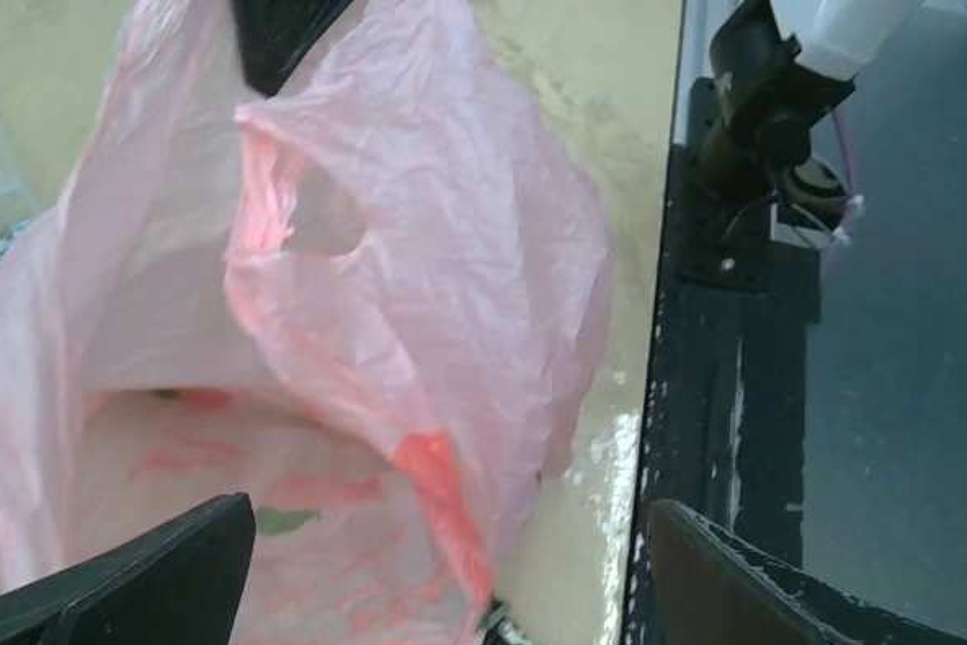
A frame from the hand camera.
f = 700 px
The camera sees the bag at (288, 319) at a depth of 24 centimetres.
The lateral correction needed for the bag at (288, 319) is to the left.
